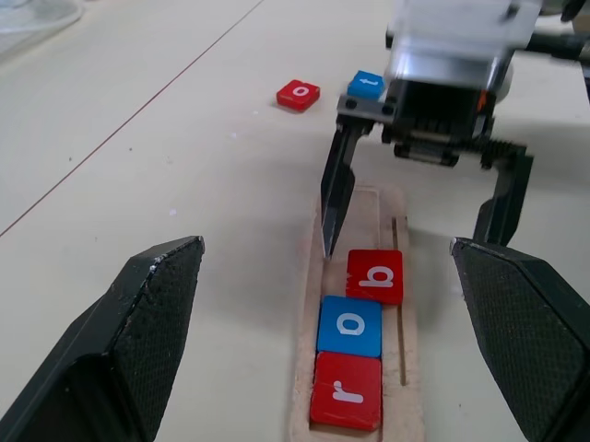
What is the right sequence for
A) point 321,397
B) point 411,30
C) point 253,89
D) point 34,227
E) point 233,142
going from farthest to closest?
point 253,89
point 233,142
point 34,227
point 321,397
point 411,30

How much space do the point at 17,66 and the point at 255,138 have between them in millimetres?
286

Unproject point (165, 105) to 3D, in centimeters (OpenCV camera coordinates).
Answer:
(-11.6, -10.6, 32.0)

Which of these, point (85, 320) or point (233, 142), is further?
point (233, 142)

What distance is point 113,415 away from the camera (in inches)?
2.41

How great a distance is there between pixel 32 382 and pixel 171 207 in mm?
196

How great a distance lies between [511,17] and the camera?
0.12m

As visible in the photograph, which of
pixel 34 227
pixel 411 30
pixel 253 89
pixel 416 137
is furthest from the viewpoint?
pixel 253 89

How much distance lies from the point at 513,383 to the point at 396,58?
117 millimetres

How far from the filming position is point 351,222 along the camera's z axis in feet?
0.75

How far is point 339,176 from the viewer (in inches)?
7.82

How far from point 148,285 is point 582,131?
0.35 metres

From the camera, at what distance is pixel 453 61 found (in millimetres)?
132

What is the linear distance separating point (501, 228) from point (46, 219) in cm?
27.2

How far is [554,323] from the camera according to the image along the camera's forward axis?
64 millimetres

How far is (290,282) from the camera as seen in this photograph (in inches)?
8.00

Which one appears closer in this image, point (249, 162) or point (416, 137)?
point (416, 137)

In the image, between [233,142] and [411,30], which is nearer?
[411,30]

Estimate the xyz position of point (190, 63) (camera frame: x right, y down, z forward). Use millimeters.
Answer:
(-108, -166, 368)

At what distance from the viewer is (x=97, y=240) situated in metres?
0.23

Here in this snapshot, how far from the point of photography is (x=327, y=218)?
20.1 centimetres

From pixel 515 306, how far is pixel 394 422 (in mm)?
107

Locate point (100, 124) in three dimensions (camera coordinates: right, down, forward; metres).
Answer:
(-0.166, -0.084, 0.303)
